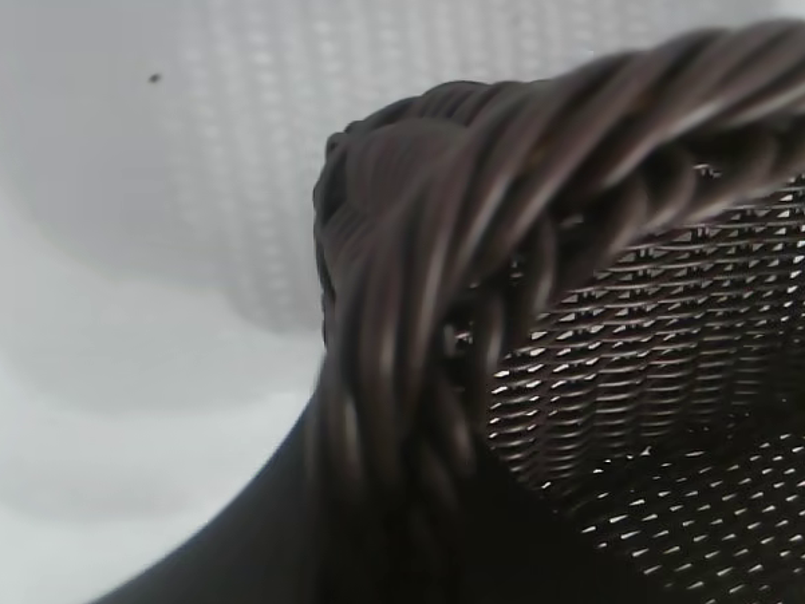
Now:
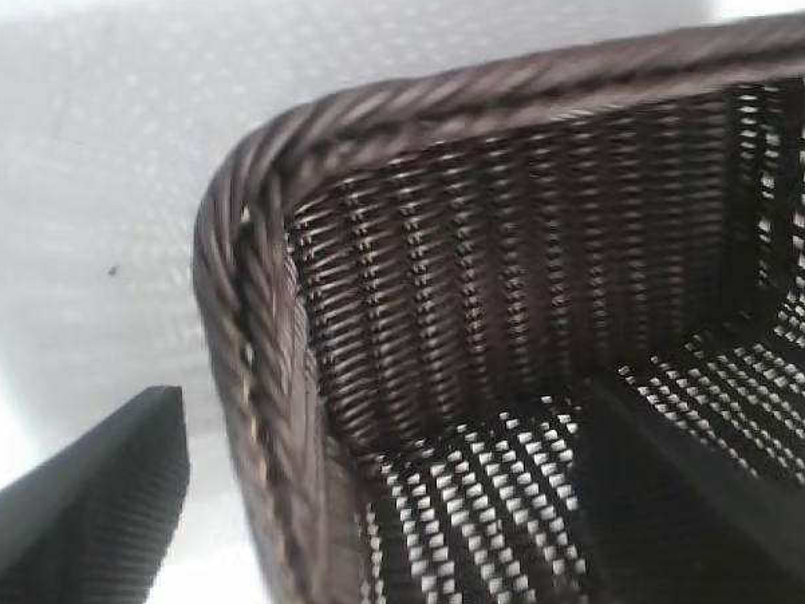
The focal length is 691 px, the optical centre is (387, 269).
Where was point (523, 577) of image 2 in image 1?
hidden
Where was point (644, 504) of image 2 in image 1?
on the gripper
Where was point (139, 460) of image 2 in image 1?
on the gripper
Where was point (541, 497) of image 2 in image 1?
hidden
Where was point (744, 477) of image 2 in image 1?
on the gripper
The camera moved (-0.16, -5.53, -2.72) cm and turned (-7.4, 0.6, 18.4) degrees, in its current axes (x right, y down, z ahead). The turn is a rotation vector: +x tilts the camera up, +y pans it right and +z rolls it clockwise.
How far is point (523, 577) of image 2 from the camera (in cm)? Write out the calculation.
Same point in image 1: hidden, so can't triangulate
Estimated depth: about 24.7 cm
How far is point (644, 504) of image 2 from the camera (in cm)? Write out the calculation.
Same point in image 1: it moves with the camera, so can't triangulate
Estimated depth: about 9.8 cm
